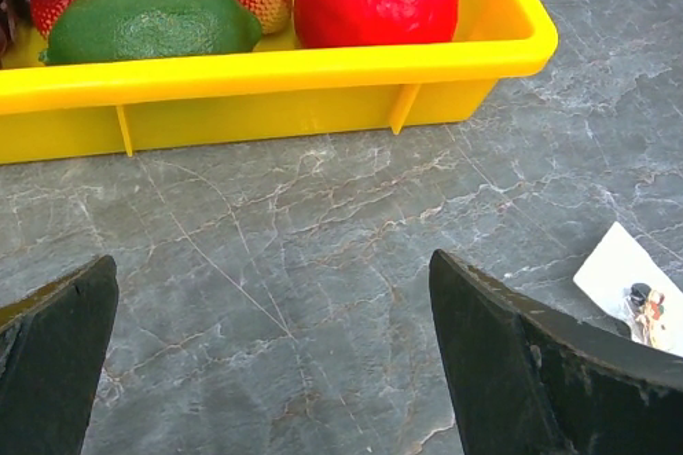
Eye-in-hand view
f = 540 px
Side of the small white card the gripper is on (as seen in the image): left
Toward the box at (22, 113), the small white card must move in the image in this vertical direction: up.
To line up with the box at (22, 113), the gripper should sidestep left.
